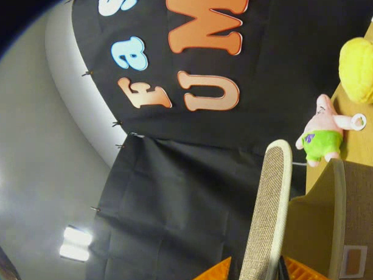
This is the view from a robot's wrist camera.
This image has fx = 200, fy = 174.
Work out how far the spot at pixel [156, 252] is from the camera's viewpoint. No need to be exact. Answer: 97 centimetres
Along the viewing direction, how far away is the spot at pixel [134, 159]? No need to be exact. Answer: 141 centimetres
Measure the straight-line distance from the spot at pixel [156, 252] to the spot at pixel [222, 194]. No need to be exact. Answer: 55 centimetres
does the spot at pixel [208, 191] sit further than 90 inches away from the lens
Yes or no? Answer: no
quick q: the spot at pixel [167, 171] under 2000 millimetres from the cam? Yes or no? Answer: yes
